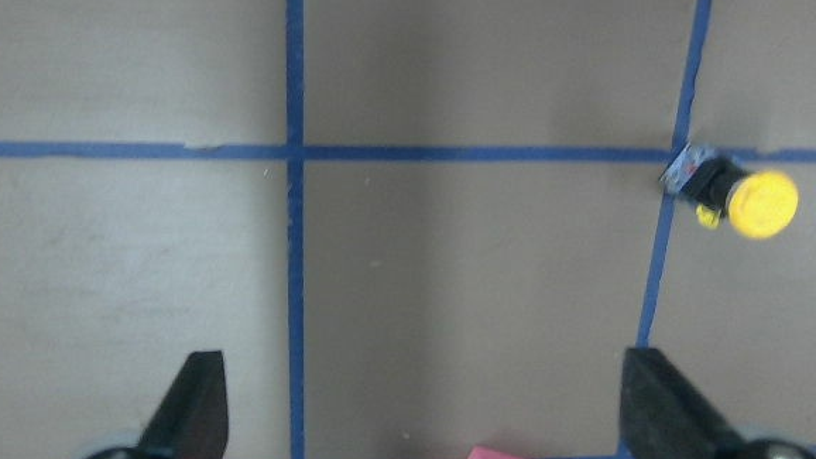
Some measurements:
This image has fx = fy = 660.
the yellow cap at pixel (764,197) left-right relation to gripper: Right.
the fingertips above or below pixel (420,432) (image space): Above.
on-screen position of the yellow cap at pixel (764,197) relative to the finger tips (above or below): Above.
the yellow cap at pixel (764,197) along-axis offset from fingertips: 199 mm.
